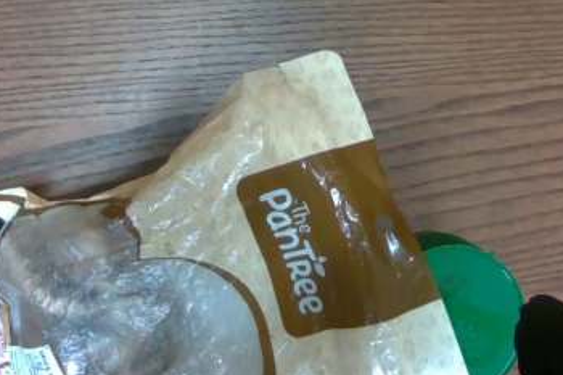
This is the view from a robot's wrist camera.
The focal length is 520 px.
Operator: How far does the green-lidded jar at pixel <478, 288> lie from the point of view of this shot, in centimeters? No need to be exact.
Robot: 21 centimeters
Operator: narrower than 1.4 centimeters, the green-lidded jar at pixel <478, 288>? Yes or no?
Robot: No
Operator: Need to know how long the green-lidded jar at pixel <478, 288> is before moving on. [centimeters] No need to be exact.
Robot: 6 centimeters
